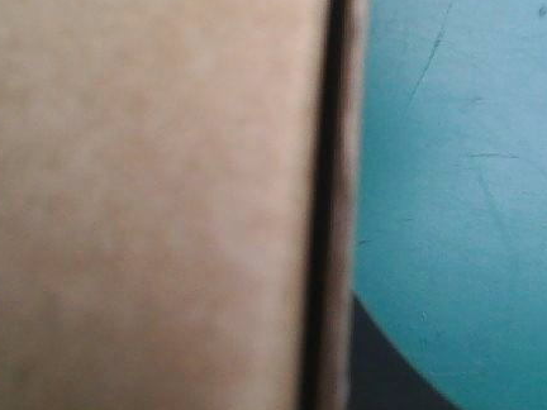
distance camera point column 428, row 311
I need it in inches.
The depth is 9.7 in.
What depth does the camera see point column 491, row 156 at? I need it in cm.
Roughly 22.8 cm from the viewpoint.
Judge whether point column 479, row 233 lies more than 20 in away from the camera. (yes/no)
no
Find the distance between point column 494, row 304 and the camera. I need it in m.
It's 0.244 m away.
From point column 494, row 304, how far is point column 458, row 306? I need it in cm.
About 1.3 cm.
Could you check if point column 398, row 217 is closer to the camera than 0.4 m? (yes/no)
yes
